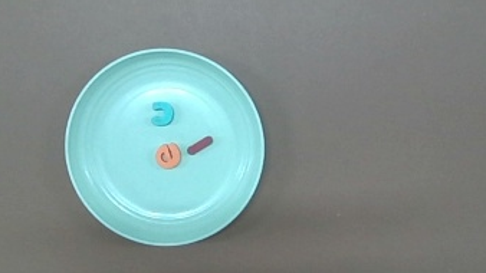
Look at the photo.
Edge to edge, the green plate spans 7.8 inches.
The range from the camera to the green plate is 22.4 inches.
